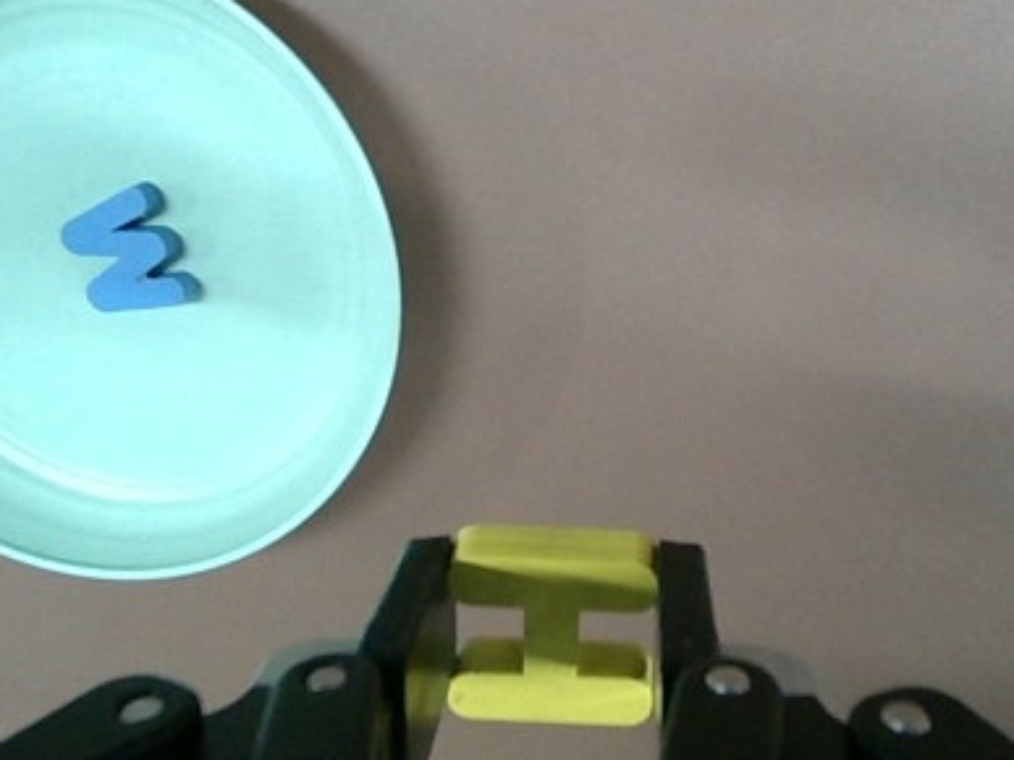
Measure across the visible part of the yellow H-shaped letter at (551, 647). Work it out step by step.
True span ≈ 2.9 cm
Edges: (550, 720), (555, 527)
Apparent span = sqrt((555 - 550)^2 + (720 - 527)^2) = 193 px
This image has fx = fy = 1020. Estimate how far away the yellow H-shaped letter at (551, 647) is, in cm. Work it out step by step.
Depth = focal length * true span / apparent span = 1020 * 2.9 / 193 = 15.3 cm
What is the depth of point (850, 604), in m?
0.348
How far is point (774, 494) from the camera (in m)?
0.340
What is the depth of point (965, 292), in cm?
31.8
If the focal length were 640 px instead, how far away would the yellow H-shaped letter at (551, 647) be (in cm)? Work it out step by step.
Depth = focal length * true span / apparent span = 640 * 2.9 / 193 = 9.6 cm
